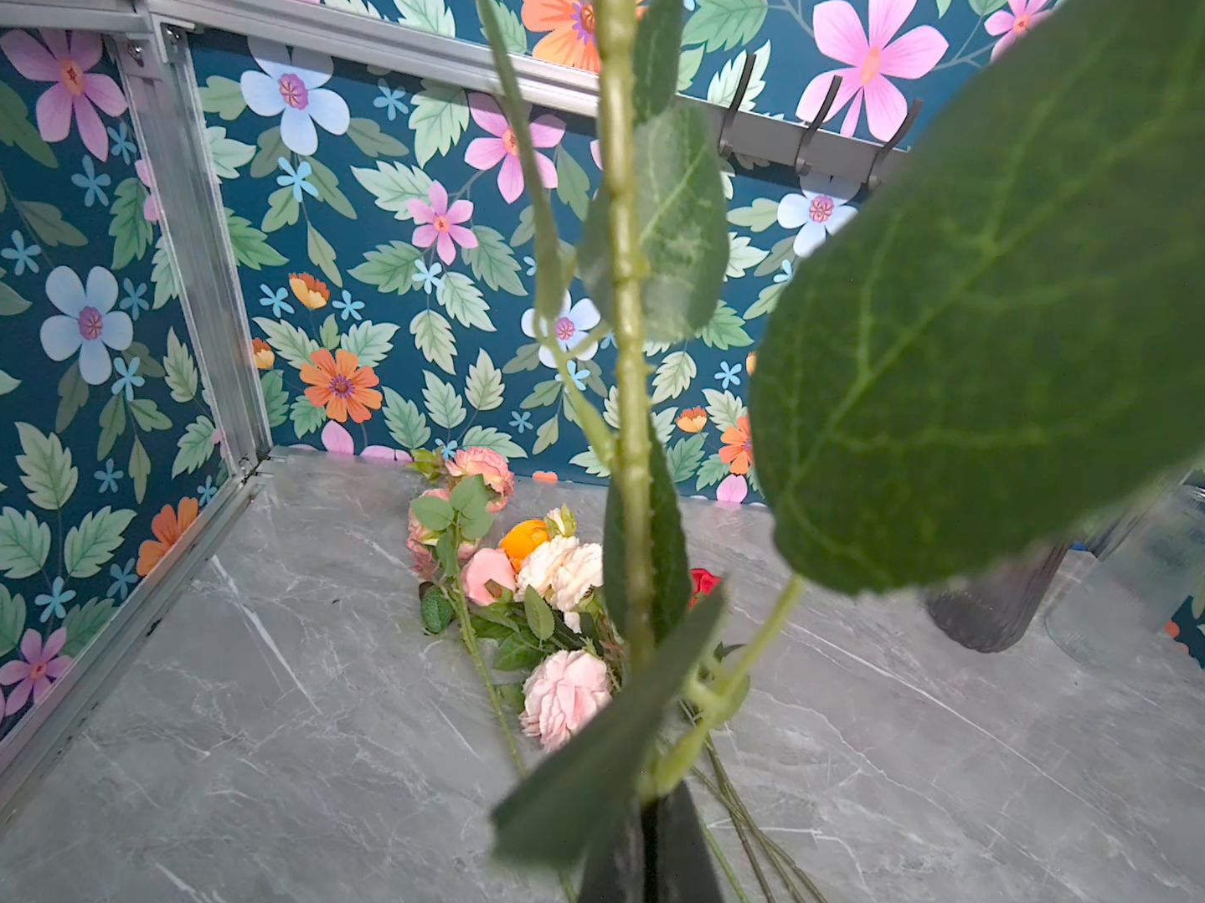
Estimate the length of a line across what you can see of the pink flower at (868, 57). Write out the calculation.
Physical size ≈ 10.7 cm
Edge pixels: (820, 50), (931, 68)
Apparent size = √((931 − 820)² + (68 − 50)²) = 112 px
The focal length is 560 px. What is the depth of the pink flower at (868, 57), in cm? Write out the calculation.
Distance from the camera = focal length × physical size / apparent size = 560 × 10.7 / 112 = 53.5 cm
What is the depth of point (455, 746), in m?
0.43
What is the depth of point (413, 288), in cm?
60.1
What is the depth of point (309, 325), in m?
0.62
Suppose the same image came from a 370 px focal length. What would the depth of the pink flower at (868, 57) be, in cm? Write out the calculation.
Distance from the camera = focal length × physical size / apparent size = 370 × 10.7 / 112 = 35.3 cm
